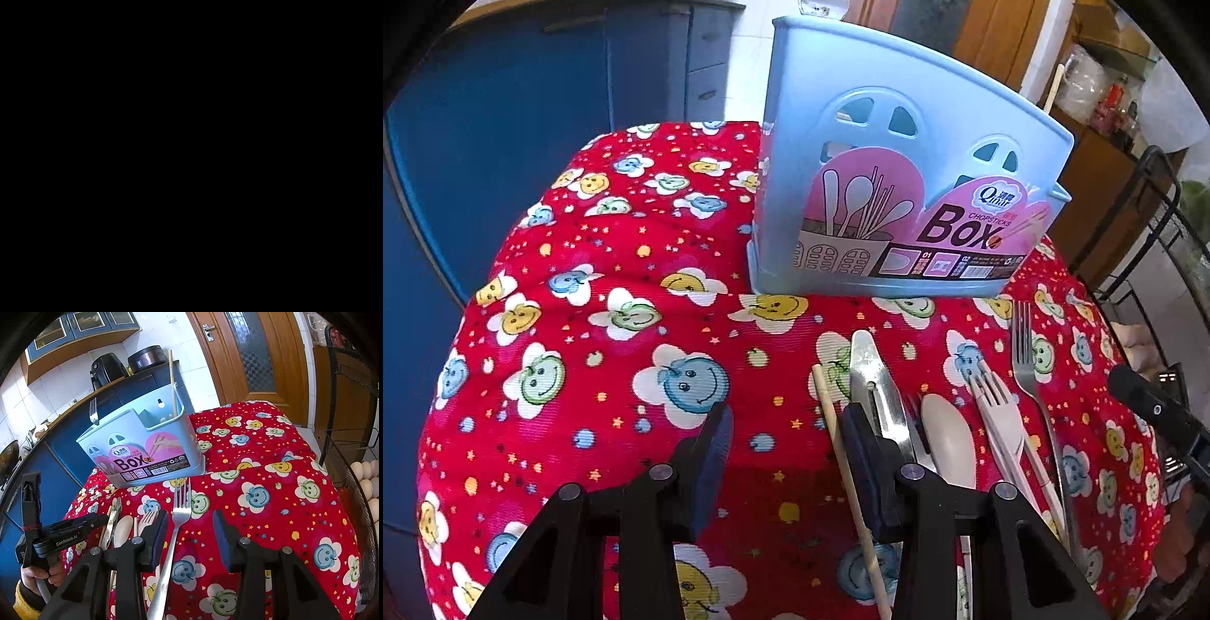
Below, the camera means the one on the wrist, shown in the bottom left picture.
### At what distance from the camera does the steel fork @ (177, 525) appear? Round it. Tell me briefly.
The steel fork @ (177, 525) sits about 0.17 m away.

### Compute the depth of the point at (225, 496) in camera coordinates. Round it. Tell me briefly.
Looks like 0.17 m.

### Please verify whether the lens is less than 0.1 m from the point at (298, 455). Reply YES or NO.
NO

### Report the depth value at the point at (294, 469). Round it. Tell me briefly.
Depth: 0.16 m.

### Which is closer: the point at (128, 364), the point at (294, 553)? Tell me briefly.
The point at (294, 553).

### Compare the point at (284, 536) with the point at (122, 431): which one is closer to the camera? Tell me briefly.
Going with the point at (284, 536).

